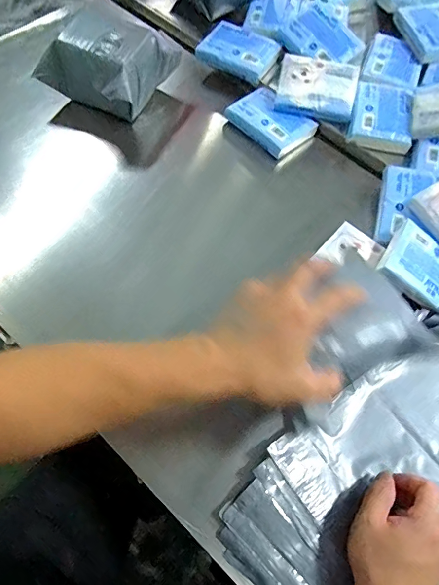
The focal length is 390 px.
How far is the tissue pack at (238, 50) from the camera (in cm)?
63.1
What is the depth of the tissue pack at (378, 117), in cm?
57.8
